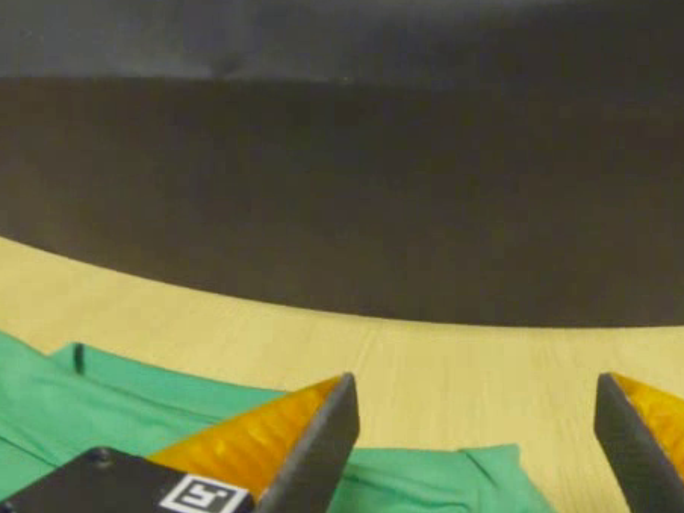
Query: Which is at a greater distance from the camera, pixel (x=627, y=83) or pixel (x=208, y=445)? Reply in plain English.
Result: Pixel (x=627, y=83).
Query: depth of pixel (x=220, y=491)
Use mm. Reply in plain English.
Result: Depth: 85 mm.
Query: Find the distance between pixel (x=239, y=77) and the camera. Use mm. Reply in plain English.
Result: Around 266 mm.
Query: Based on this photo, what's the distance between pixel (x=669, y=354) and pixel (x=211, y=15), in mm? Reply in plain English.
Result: roughly 396 mm
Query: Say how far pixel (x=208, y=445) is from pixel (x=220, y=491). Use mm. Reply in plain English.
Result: My estimate is 30 mm.
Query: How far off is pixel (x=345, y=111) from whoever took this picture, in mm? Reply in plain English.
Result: Somewhere near 261 mm.
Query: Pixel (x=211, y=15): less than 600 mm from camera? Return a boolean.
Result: True
